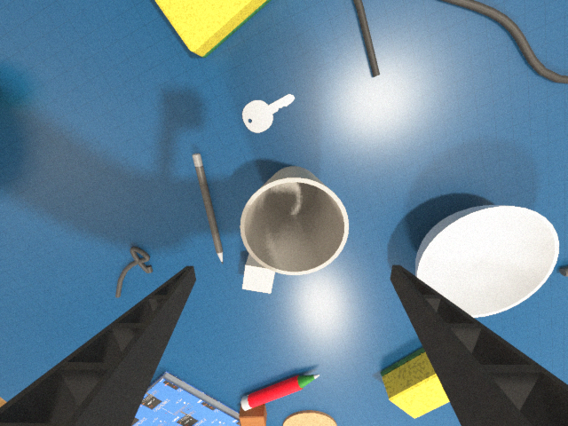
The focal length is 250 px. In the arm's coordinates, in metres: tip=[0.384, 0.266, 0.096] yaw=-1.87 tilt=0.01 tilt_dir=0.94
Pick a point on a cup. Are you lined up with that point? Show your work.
Cup: at (294, 223)
Spot straight below the gripper: (292, 189)
Gap right in the picture ≈ 0.001 m
Gap up in the picture ≈ -0.031 m
Picture right, in the arm's axes = (cos(yaw), sin(yaw)) = (cos(-1.87), sin(-1.87)) = (-0.295, -0.956)
Picture up, in the arm's axes = (-sin(yaw), cos(yaw)) = (0.956, -0.295)
Move = gap right × picture right + gap up × picture up = 0.001 × (-0.295, -0.956) + (-0.031) × (0.956, -0.295) = (-0.030, 0.008) m
New position = tip + move = (0.384, 0.266) + (-0.030, 0.008) = (0.354, 0.274) m
Length of the move = √((-0.030)² + 0.008²) = 0.031 m
Lined up (within 0.02 m)? 0.031 ≥ 0.02, so no
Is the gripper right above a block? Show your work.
Block: at (257, 277)
Spot straight below the gripper: (292, 189)
Gap right in the picture ≈ -0.037 m
Gap up in the picture ≈ -0.090 m
Picture right, in the arm's axes = (cos(yaw), sin(yaw)) = (cos(-1.87), sin(-1.87)) = (-0.295, -0.956)
Picture up, in the arm's axes = (-sin(yaw), cos(yaw)) = (0.956, -0.295)
Move = gap right × picture right + gap up × picture up = -0.037 × (-0.295, -0.956) + (-0.090) × (0.956, -0.295) = (-0.075, 0.062) m
New position = tip + move = (0.384, 0.266) + (-0.075, 0.062) = (0.309, 0.328) m
Length of the move = √((-0.075)² + 0.062²) = 0.097 m
Lined up (within 0.02 m)? 0.097 ≥ 0.02, so no
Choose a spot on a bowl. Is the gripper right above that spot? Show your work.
Bowl: at (488, 257)
Spot straight below the gripper: (292, 189)
Gap right in the picture ≈ 0.218 m
Gap up in the picture ≈ -0.080 m
Picture right, in the arm's axes = (cos(yaw), sin(yaw)) = (cos(-1.87), sin(-1.87)) = (-0.295, -0.956)
Picture up, in the arm's axes = (-sin(yaw), cos(yaw)) = (0.956, -0.295)
Move = gap right × picture right + gap up × picture up = 0.218 × (-0.295, -0.956) + (-0.080) × (0.956, -0.295) = (-0.141, -0.185) m
New position = tip + move = (0.384, 0.266) + (-0.141, -0.185) = (0.243, 0.081) m
Length of the move = √((-0.141)² + (-0.185)²) = 0.233 m
Lined up (within 0.02 m)? 0.233 ≥ 0.02, so no
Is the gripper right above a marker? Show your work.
Marker: at (276, 390)
Spot straight below the gripper: (292, 189)
Gap right in the picture ≈ -0.025 m
Gap up in the picture ≈ -0.307 m
Picture right, in the arm's axes = (cos(yaw), sin(yaw)) = (cos(-1.87), sin(-1.87)) = (-0.295, -0.956)
Picture up, in the arm's axes = (-sin(yaw), cos(yaw)) = (0.956, -0.295)
Move = gap right × picture right + gap up × picture up = -0.025 × (-0.295, -0.956) + (-0.307) × (0.956, -0.295) = (-0.286, 0.114) m
New position = tip + move = (0.384, 0.266) + (-0.286, 0.114) = (0.098, 0.380) m
Length of the move = √((-0.286)² + 0.114²) = 0.308 m
Lined up (within 0.02 m)? 0.308 ≥ 0.02, so no
